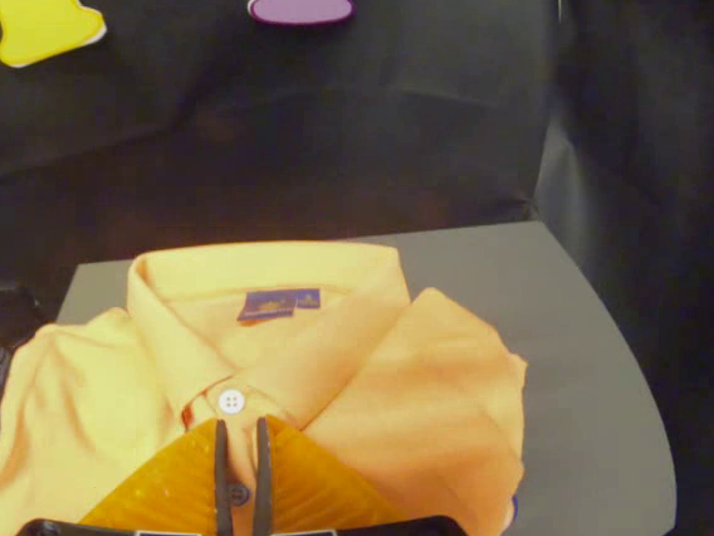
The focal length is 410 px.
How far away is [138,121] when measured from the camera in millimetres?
475

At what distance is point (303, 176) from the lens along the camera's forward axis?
64.0 centimetres

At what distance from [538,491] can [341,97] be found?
59.3cm

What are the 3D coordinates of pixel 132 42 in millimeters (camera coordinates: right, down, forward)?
(-256, -332, 386)

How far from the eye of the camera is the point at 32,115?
1.272 ft

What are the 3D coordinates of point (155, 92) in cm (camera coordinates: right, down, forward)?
(-25.3, -27.5, 45.6)

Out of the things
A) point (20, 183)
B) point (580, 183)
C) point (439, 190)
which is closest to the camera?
point (20, 183)

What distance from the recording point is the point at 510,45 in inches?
19.56

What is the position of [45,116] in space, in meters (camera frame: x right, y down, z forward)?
(-0.399, -0.244, 0.400)

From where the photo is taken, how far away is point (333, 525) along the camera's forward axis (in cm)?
8.2

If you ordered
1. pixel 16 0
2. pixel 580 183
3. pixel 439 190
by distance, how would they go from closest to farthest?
pixel 16 0, pixel 580 183, pixel 439 190

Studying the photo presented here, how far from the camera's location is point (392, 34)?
517 millimetres

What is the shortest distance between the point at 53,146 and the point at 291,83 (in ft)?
1.173

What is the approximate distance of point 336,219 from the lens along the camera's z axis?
0.712 m

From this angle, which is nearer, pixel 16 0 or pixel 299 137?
pixel 16 0

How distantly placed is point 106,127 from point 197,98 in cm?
13.7

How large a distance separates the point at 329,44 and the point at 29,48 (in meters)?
0.404

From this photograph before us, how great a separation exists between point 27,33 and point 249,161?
1.288ft

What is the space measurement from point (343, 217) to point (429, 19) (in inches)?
16.01

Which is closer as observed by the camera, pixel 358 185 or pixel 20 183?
pixel 20 183

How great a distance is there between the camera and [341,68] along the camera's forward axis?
538 millimetres

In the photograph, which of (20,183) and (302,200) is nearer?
(20,183)

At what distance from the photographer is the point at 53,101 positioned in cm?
39.1
